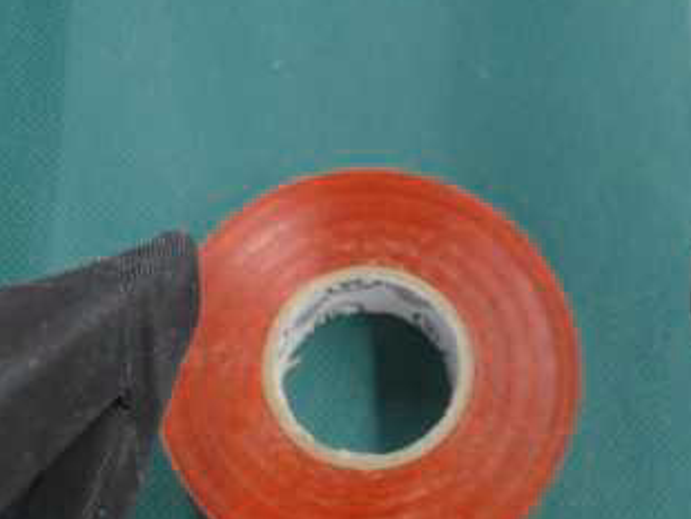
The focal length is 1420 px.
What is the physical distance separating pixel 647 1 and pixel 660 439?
0.09m

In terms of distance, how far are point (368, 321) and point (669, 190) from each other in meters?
0.07

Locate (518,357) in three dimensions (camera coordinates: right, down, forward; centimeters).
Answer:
(2.9, 1.7, 24.1)

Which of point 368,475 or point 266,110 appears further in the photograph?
point 266,110

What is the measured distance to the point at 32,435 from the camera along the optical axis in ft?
0.40

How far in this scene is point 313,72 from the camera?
28.4 cm

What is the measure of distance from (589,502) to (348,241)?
0.06m

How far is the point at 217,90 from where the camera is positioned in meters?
0.28

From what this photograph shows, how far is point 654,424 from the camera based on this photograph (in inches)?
10.16

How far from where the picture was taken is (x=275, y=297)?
0.25m

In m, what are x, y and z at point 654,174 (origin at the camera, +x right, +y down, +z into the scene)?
(0.061, -0.017, 0.276)

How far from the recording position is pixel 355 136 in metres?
0.28

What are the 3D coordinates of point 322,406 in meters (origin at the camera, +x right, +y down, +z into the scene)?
(-0.004, 0.027, 0.258)

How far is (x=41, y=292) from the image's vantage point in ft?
0.45

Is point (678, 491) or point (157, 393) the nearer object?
point (157, 393)

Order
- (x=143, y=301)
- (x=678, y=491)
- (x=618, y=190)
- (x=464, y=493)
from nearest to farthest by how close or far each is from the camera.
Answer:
(x=143, y=301) < (x=464, y=493) < (x=678, y=491) < (x=618, y=190)

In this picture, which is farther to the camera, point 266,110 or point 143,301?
point 266,110

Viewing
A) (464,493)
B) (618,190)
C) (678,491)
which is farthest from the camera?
(618,190)

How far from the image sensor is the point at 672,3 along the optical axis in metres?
0.29

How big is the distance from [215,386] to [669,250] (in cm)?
9.2

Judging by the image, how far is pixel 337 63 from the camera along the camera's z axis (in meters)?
0.28

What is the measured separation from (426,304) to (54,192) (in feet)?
0.26

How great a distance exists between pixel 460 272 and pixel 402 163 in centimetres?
3.8
